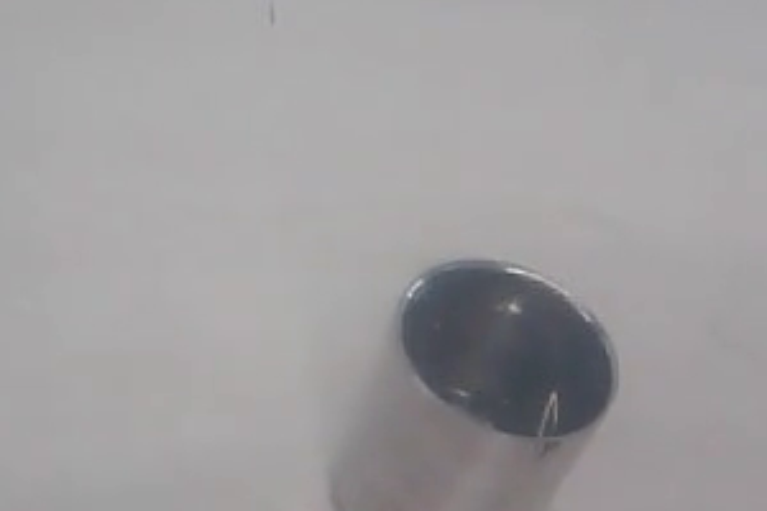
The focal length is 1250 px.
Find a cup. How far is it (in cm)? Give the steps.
Location: (497, 376)
Endpoints: (372, 381), (571, 462)
Span in pixels = sqrt((571 - 372)^2 + (462 - 381)^2) = 215 px
Actual span: about 6.0 cm
Distance from the camera = focal length * actual span / span in pixels = 1250 * 6.0 / 215 = 34.9 cm
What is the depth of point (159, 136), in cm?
52.0
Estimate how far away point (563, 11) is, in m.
0.68
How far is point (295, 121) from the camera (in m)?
0.55
